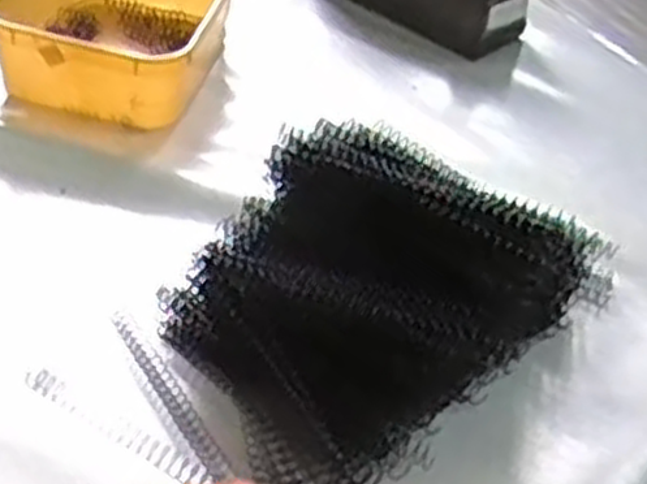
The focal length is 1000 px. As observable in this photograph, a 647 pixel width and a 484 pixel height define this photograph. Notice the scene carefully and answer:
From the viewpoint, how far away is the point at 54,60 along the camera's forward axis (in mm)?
713

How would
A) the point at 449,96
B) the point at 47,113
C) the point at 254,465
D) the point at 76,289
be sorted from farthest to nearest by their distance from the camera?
the point at 449,96
the point at 47,113
the point at 76,289
the point at 254,465

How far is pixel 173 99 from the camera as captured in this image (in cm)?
72.6

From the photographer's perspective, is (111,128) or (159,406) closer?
(159,406)

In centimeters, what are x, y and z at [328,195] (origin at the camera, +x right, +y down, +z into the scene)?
(0.3, -2.5, 54.9)

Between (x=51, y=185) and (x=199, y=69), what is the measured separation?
15.3 centimetres

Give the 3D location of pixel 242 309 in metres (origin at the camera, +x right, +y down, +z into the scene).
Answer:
(-0.043, 0.035, 0.527)

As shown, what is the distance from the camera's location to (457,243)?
1.733 feet

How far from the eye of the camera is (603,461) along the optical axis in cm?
54.3

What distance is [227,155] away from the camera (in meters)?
0.72

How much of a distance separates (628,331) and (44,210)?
14.80 inches

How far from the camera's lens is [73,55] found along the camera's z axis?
0.71m

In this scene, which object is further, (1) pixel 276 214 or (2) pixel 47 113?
(2) pixel 47 113

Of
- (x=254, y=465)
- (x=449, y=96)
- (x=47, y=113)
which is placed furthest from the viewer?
(x=449, y=96)

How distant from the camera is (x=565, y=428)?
21.90 inches

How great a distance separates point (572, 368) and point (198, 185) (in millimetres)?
273

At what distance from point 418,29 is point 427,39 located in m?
0.03

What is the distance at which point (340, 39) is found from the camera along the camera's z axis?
0.92 m

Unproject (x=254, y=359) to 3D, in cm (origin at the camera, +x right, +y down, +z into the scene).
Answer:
(-3.6, 6.1, 52.0)

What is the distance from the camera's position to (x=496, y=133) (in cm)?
81.4

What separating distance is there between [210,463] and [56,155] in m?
0.29

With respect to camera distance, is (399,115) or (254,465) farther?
(399,115)

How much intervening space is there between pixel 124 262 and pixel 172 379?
3.94 inches
